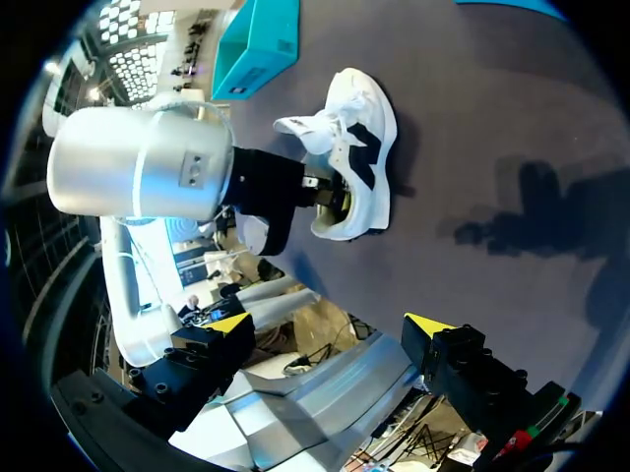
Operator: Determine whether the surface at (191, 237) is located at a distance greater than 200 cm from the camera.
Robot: yes
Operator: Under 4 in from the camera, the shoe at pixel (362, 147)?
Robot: no
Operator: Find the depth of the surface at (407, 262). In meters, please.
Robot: 0.333 m from the camera.
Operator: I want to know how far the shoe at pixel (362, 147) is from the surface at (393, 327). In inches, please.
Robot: Approximately 13.7 in.
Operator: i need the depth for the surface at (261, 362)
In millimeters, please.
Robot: Estimated at 2712 mm.
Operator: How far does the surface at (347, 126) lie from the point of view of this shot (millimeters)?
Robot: About 256 mm.
